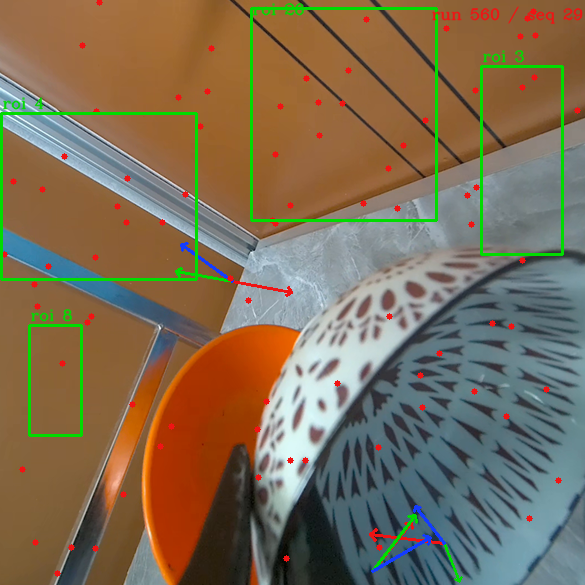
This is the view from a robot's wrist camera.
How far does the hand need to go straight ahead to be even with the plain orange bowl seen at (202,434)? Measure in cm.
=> Roughly 5.3 centimeters
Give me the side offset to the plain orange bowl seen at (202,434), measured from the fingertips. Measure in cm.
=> Left: 2.7 centimeters
